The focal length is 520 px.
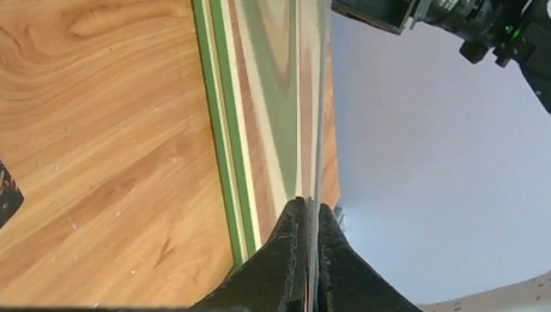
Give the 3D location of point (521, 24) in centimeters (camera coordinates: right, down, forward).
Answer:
(21.0, -11.2, 42.4)

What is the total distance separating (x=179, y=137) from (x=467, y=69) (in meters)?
0.523

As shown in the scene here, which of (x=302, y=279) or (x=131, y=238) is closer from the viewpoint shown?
(x=302, y=279)

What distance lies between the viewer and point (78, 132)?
10.85 inches

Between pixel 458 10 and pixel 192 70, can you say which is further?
pixel 458 10

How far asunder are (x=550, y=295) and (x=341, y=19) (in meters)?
0.469

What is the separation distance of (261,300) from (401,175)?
0.787 metres

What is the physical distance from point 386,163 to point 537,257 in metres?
0.291

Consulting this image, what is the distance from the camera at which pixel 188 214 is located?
0.386 metres

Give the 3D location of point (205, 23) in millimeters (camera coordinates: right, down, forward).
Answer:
(-51, -97, 384)

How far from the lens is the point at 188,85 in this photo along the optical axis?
0.380 metres

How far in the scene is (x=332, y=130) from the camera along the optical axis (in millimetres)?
810

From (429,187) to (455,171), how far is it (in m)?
0.052

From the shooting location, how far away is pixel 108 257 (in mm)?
301

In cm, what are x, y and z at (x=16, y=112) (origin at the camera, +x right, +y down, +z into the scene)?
(-11.4, -1.9, 23.7)

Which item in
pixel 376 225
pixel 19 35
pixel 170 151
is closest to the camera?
pixel 19 35

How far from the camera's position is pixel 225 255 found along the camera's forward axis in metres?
0.448

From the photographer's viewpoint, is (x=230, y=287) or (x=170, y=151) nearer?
(x=230, y=287)

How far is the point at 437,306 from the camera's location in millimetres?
596

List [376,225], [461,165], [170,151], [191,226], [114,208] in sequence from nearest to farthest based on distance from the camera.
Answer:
1. [114,208]
2. [170,151]
3. [191,226]
4. [461,165]
5. [376,225]

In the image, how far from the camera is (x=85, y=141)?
28.1 centimetres

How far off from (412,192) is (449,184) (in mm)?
62

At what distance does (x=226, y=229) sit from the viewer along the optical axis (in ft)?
1.477
